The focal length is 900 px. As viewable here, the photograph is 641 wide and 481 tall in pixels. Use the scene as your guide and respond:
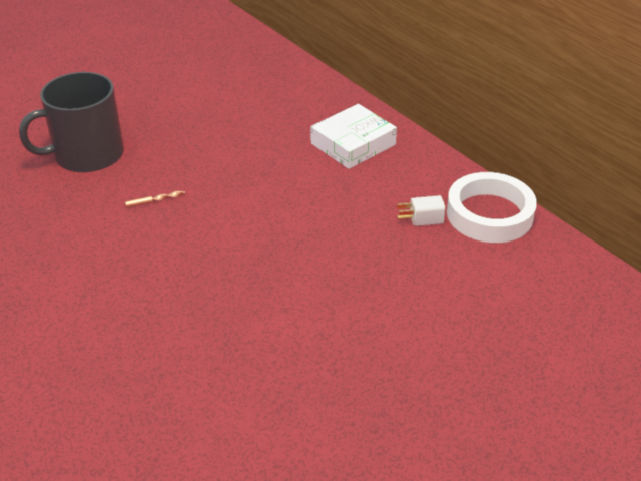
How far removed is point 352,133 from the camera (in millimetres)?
1138

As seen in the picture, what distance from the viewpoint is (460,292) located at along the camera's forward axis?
96.3 cm

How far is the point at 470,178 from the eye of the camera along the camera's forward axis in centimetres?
107.3

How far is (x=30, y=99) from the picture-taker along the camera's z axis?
1250 mm

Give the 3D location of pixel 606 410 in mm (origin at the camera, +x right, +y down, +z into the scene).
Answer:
(267, 158, 846)

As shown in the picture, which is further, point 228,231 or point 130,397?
point 228,231

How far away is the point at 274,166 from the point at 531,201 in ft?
1.041

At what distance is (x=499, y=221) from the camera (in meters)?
1.014

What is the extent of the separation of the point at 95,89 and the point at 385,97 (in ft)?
2.169

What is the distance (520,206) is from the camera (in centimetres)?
106.5

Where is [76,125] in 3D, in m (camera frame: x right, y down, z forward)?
(-0.294, -0.138, 1.076)

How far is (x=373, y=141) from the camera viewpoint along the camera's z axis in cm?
113.2

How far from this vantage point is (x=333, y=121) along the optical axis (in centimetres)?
115.9

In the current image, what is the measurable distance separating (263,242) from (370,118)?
248mm

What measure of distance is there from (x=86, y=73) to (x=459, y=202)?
492 millimetres

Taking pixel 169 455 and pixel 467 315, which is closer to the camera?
pixel 169 455

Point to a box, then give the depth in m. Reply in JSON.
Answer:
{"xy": [354, 135], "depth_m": 1.135}

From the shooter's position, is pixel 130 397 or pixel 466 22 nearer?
pixel 130 397

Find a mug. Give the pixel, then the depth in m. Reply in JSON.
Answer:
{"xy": [78, 128], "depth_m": 1.079}
